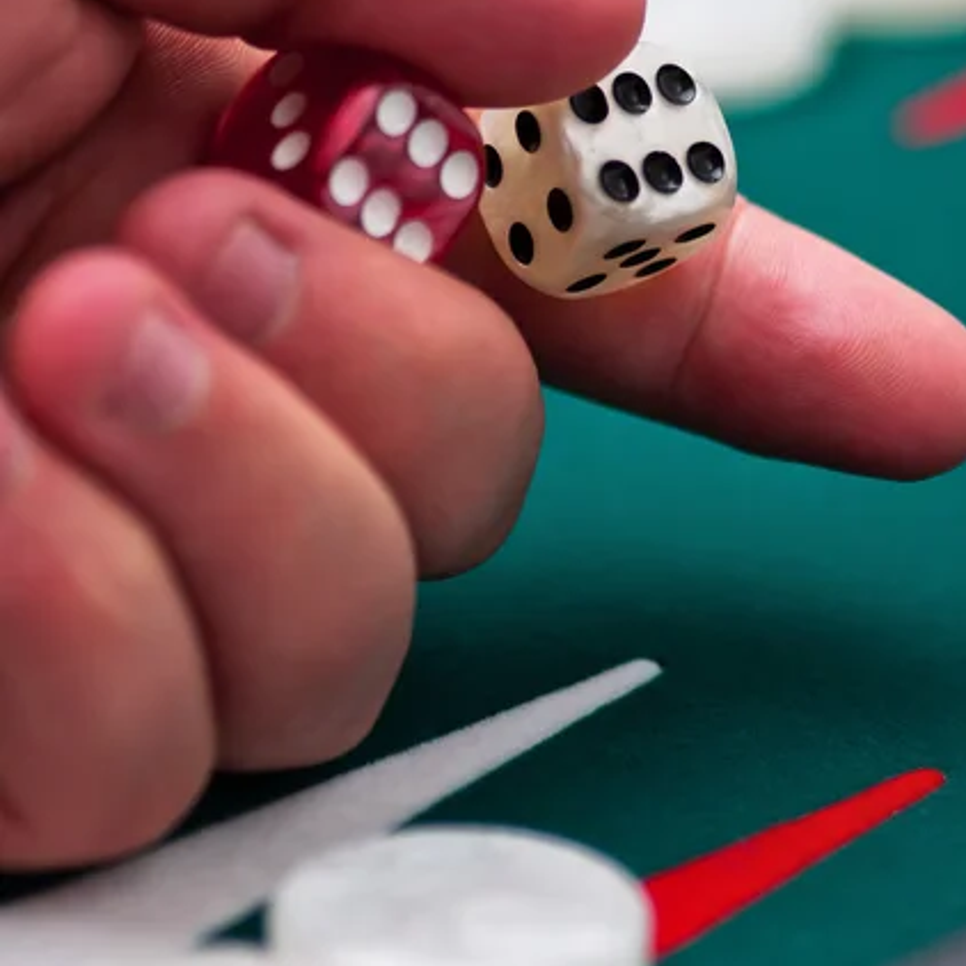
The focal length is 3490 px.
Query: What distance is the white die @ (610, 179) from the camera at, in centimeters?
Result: The camera is 20.3 cm from the white die @ (610, 179).
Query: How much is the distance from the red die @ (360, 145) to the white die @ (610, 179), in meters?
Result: They're about 0.017 m apart.
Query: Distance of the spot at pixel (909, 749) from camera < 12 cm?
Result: no
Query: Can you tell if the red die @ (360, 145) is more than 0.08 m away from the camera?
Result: yes
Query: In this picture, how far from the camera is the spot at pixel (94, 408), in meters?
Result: The spot at pixel (94, 408) sits about 0.175 m away.
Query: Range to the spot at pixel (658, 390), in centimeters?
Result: Depth: 21.9 cm.
